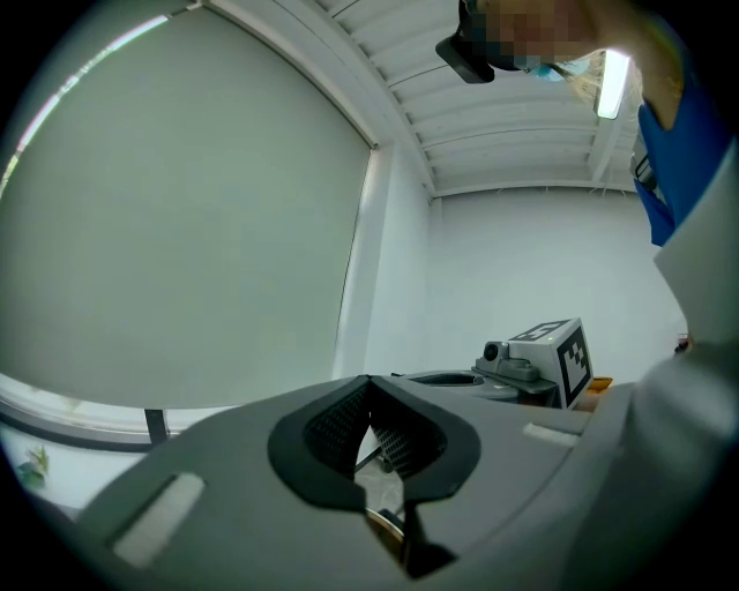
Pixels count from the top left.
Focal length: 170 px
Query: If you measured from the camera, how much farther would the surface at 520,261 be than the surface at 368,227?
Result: Just about 31.7 centimeters.
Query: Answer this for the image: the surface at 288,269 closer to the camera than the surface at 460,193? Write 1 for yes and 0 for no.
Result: 1
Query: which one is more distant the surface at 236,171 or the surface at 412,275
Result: My answer is the surface at 412,275.
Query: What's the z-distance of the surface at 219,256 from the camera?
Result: Somewhere near 55.0 centimeters.
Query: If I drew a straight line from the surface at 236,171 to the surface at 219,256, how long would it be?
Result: Straight line: 38.0 centimeters.
